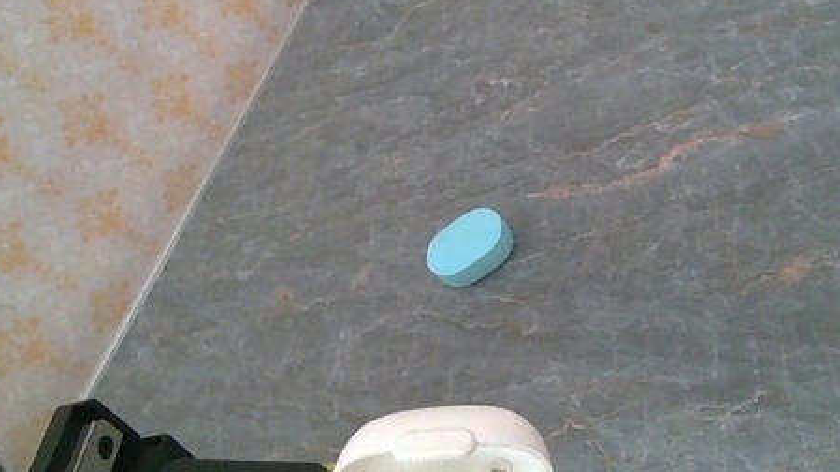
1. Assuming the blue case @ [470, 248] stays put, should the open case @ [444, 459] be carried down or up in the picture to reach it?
Up.
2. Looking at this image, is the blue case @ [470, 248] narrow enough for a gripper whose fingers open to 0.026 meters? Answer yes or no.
No.
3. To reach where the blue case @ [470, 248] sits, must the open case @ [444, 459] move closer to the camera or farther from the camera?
Farther.
